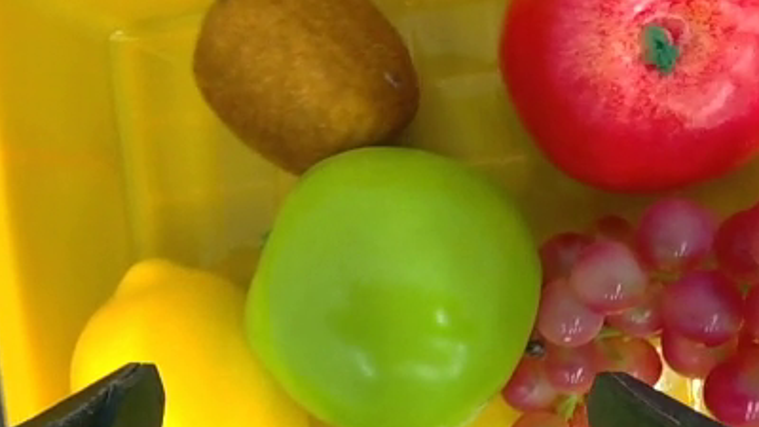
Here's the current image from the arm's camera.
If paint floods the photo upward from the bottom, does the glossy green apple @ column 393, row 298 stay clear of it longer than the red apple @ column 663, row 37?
no

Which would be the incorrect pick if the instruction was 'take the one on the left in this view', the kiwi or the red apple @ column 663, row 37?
the red apple

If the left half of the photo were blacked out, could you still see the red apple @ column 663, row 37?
yes

